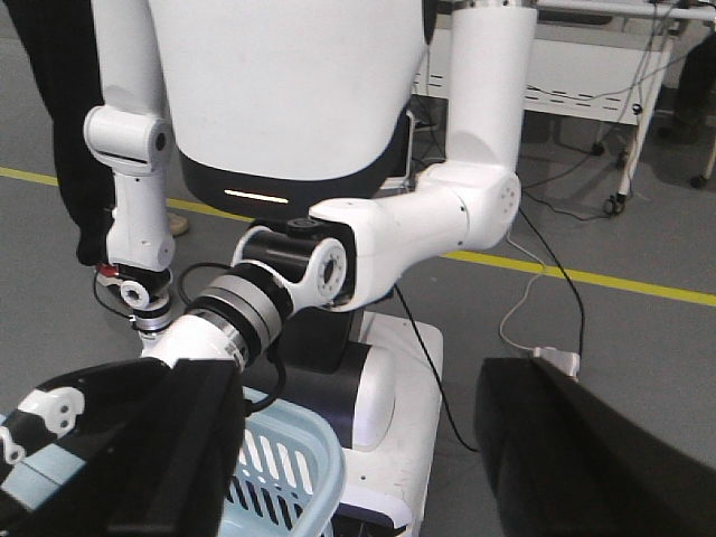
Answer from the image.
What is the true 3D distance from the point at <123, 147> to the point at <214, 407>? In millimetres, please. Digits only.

729

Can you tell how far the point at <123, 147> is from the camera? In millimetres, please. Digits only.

749

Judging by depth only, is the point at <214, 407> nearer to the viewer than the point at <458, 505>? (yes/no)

Yes.

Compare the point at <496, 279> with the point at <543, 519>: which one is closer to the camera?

point at <543, 519>

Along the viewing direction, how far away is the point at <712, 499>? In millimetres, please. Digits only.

70

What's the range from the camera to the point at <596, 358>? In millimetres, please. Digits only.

1590

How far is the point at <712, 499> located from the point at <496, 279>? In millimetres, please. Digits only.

1857

